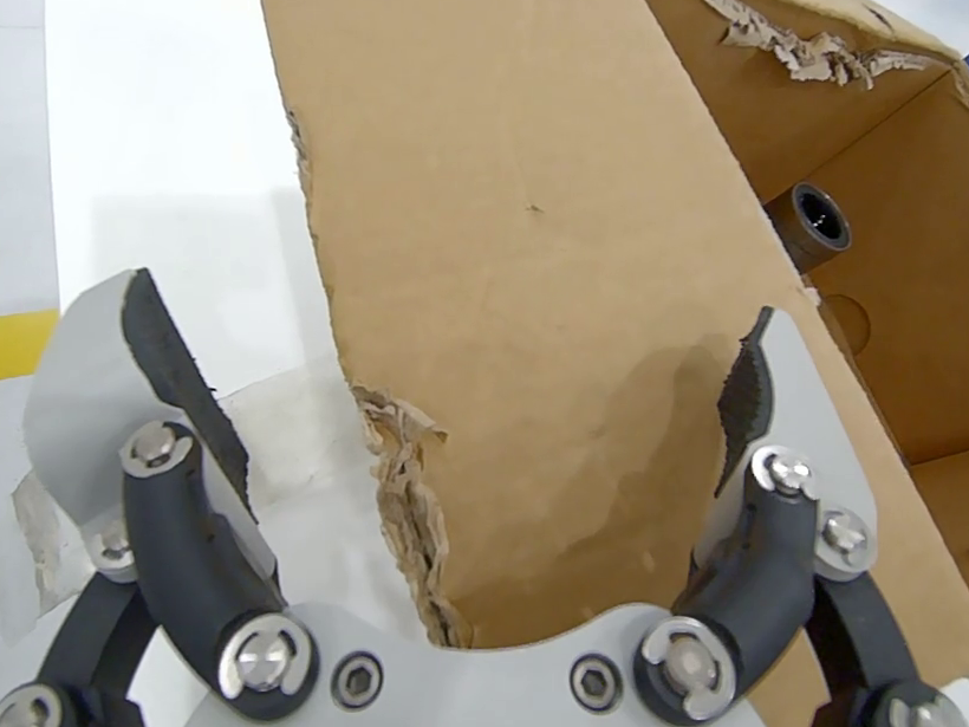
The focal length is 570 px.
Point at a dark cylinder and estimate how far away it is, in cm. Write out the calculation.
Position in the image: (818, 222)
Opposite edges: (788, 189), (830, 258)
Apparent size = √((830 - 788)² + (258 - 189)²) = 81 px
True size ≈ 4.7 cm
Depth = focal length × true size / apparent size = 570 × 4.7 / 81 = 33.1 cm
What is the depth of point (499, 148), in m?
0.138
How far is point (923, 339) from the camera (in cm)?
36.4
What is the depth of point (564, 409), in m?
0.116
